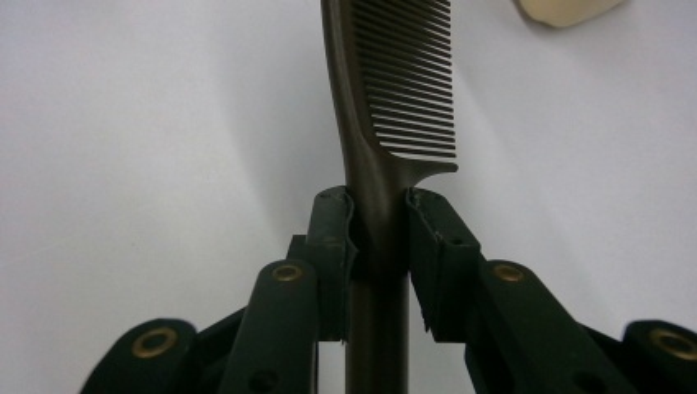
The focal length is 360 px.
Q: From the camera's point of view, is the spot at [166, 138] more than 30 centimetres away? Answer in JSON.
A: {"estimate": false}
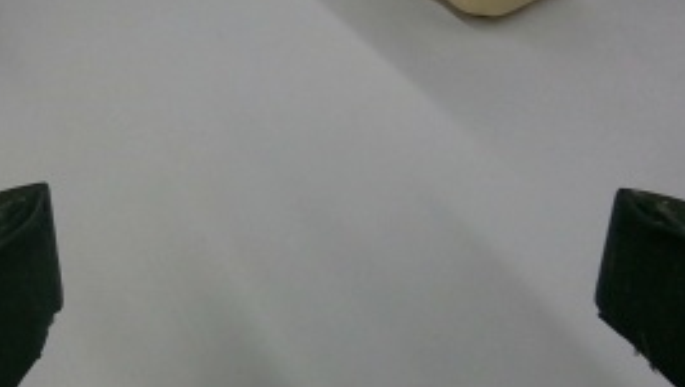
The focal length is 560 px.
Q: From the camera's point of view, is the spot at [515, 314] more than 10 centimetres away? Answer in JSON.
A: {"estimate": true}
